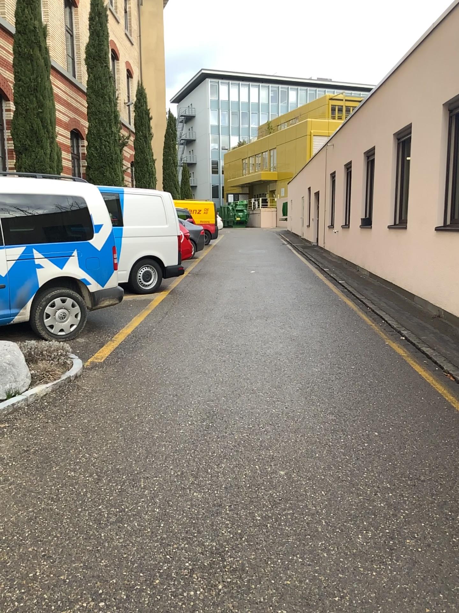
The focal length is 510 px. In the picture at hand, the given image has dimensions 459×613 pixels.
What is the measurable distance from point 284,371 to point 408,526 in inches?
91.4

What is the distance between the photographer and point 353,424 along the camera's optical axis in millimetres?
3723

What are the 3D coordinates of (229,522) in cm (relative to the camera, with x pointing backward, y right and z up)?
(-254, 0, -111)

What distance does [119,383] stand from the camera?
441 centimetres

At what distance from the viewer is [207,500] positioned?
272 cm

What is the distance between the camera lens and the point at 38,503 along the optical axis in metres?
2.67

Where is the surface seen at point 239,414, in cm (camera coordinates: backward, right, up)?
(-386, 8, -87)

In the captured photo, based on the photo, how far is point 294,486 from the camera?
9.45ft

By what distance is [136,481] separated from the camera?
9.49 feet

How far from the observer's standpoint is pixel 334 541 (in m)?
2.41

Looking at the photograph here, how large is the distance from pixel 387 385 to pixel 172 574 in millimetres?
2858

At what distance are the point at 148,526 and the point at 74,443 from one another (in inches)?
42.1

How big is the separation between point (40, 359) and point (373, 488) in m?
2.95

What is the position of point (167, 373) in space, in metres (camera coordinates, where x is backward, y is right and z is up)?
(-4.66, -0.56, -0.68)

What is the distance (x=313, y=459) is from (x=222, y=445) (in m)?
0.60

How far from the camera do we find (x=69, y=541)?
237cm

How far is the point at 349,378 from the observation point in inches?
182

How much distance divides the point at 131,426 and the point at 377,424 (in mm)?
1784
